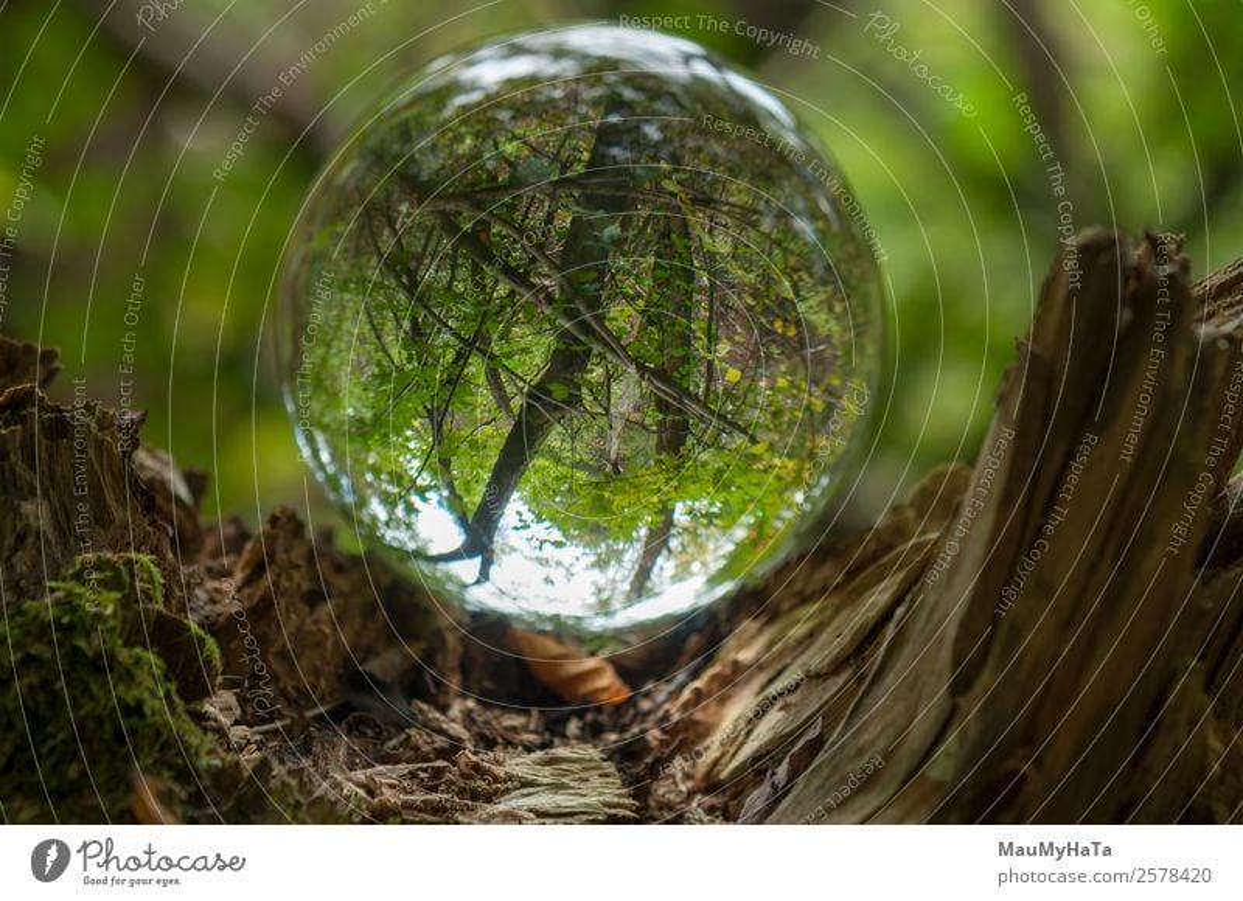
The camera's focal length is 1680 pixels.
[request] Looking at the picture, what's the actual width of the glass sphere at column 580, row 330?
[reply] Looks like 3.1 in.
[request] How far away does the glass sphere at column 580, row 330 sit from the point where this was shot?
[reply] About 8.6 in.
